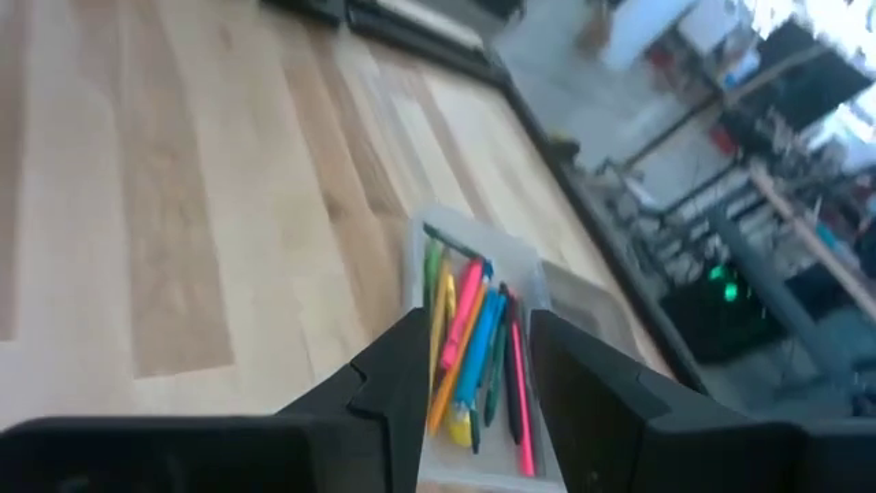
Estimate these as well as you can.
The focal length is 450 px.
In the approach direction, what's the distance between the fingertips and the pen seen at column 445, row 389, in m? approx. 0.138 m
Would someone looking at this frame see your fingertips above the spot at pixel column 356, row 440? yes
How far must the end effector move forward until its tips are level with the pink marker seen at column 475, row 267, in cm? approx. 26.7 cm
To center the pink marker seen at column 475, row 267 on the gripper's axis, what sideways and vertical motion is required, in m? right: 0.021 m, down: 0.098 m
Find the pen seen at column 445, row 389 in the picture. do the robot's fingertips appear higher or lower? higher
